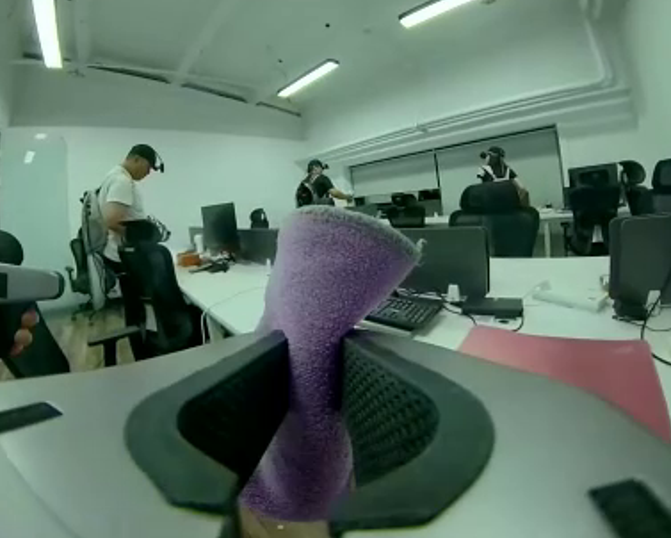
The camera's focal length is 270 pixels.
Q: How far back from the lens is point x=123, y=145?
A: 285.0 centimeters
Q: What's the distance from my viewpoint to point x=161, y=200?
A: 335.5 centimeters
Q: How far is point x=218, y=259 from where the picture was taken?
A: 206.3 centimeters
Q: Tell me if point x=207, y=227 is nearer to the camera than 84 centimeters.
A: No
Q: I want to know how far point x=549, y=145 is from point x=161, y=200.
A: 539.7 centimeters
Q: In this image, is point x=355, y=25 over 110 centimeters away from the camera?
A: Yes
